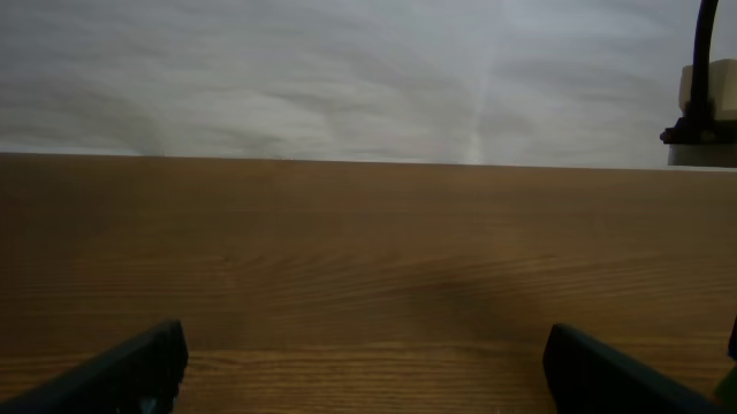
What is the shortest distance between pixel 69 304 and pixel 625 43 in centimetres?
80.0

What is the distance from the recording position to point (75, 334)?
30.1 centimetres

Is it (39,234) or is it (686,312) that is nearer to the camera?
(686,312)

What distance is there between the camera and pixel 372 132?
0.628 meters

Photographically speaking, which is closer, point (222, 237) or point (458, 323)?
point (458, 323)

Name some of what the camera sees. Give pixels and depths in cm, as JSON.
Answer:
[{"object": "table", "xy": [344, 253], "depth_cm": 41.9}]

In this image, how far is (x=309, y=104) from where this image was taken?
59.6cm

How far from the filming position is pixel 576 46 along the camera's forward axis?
1.901 feet

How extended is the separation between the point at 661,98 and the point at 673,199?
0.585 feet

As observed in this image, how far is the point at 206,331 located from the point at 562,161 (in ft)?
2.132

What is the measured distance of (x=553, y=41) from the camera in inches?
22.59

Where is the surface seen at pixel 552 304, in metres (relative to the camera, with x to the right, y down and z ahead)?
(0.190, 0.095, 0.368)

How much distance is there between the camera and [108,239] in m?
0.413

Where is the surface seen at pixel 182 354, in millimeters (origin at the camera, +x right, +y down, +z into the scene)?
(-48, 39, 99)

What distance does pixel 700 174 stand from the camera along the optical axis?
700 mm

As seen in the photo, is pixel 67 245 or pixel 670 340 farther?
pixel 67 245

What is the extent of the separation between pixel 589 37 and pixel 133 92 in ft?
2.315

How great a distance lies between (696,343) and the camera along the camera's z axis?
1.098ft
